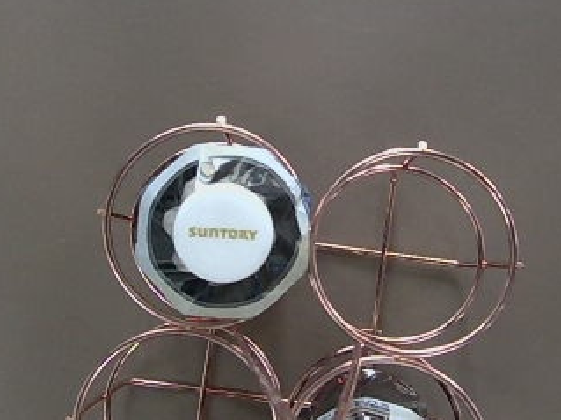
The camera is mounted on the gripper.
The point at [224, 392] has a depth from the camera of 17.7 inches.
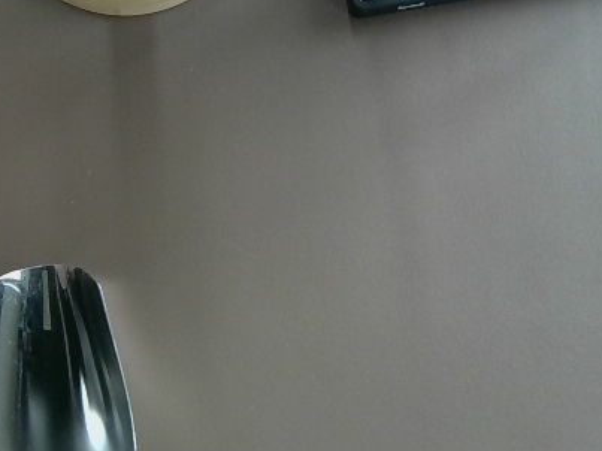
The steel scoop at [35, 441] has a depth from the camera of 13.9 inches.
